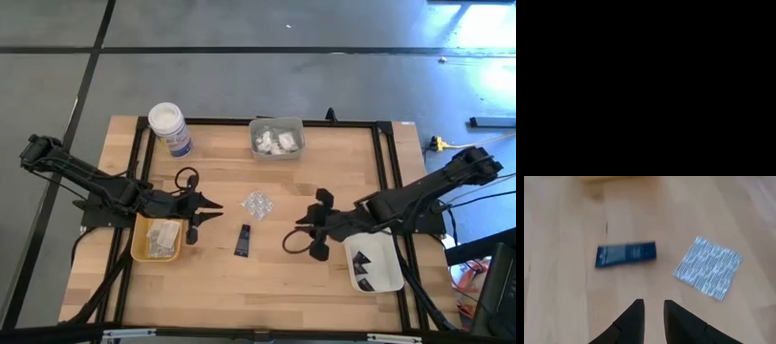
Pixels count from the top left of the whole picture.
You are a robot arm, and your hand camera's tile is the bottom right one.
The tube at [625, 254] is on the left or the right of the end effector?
Left.
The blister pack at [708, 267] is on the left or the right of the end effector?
Right.
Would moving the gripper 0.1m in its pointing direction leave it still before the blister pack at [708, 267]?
Yes.
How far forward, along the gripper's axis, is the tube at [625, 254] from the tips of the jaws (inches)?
8.2in.
